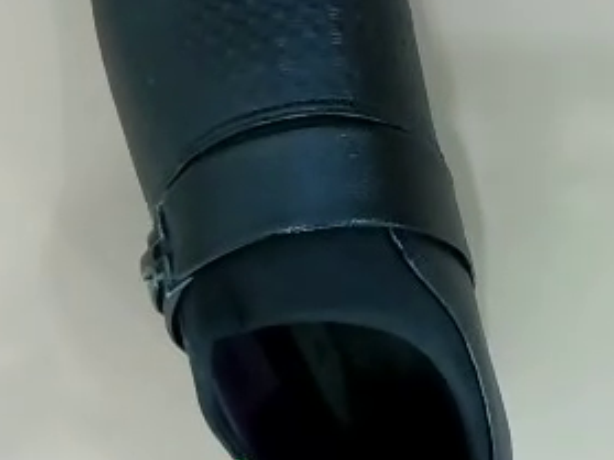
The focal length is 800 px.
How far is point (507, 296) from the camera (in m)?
0.265
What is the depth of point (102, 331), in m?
0.271
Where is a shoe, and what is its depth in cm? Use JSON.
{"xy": [307, 263], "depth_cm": 15.1}
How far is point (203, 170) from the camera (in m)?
0.162
